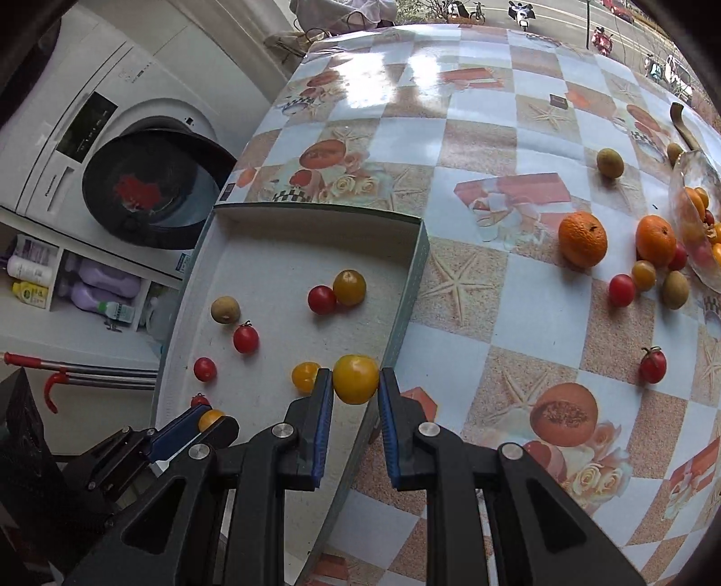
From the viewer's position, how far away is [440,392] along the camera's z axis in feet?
0.54

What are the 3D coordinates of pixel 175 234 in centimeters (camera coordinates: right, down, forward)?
(-55.3, -22.8, 71.0)

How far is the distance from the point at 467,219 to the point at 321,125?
0.652ft

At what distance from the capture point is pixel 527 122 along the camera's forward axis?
0.561 feet

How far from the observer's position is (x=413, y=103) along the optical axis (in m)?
0.22

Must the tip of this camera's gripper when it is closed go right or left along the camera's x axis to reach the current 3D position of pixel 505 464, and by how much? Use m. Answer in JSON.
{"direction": "right", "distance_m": 0.041}

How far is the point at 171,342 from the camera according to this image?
231mm

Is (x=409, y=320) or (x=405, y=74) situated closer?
(x=409, y=320)

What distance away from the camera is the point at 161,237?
0.70 m

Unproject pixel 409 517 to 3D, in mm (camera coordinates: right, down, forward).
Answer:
(39, 144, 148)

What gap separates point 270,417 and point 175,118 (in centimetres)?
96.3

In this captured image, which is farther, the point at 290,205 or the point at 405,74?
the point at 405,74

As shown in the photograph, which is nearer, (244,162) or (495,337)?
(495,337)

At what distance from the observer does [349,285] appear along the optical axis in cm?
17.9

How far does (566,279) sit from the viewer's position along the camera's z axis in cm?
14.4

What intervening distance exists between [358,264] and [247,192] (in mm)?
175

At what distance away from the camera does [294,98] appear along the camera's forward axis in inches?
11.78

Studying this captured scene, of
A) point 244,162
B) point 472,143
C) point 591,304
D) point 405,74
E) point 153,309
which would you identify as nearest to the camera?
point 591,304

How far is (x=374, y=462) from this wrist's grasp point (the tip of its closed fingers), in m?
0.08

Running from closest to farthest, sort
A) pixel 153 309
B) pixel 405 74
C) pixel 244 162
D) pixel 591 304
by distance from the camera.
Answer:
1. pixel 591 304
2. pixel 405 74
3. pixel 244 162
4. pixel 153 309

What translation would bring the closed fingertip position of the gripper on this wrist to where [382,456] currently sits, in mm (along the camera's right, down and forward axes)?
(19, 64, 38)

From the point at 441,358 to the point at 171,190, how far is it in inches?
26.96

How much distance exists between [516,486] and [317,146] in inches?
11.92

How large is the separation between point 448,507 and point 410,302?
0.13 metres

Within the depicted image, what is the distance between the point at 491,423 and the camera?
0.15m

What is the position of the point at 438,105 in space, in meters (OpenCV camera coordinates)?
(0.083, -0.198, 0.209)

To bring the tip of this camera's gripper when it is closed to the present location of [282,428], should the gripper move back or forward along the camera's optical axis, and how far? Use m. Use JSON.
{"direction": "back", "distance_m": 0.052}
